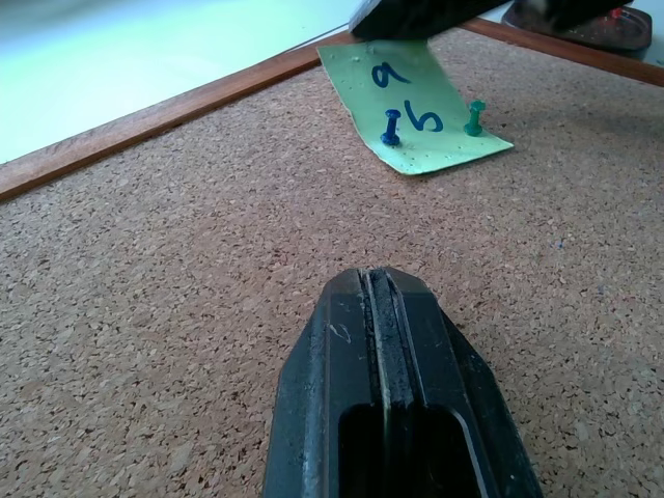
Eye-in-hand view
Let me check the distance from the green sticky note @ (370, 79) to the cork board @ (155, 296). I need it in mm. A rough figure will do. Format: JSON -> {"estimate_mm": 130}
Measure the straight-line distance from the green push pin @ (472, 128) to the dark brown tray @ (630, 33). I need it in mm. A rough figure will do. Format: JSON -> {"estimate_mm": 176}
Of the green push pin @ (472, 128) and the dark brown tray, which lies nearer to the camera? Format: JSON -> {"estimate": "green push pin"}
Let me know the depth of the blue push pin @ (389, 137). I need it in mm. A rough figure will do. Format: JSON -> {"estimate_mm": 159}
